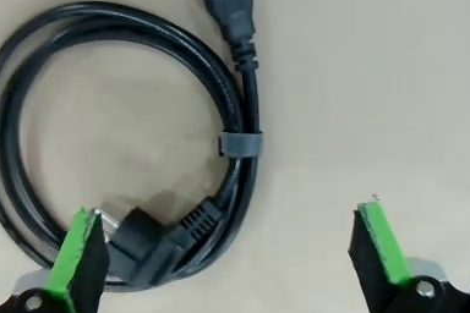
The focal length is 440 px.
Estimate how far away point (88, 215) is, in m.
0.131
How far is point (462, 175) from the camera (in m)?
0.242
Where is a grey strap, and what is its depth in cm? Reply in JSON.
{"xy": [234, 143], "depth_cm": 20.8}
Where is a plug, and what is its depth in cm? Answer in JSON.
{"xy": [147, 250], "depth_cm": 20.5}
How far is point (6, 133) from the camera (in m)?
0.214
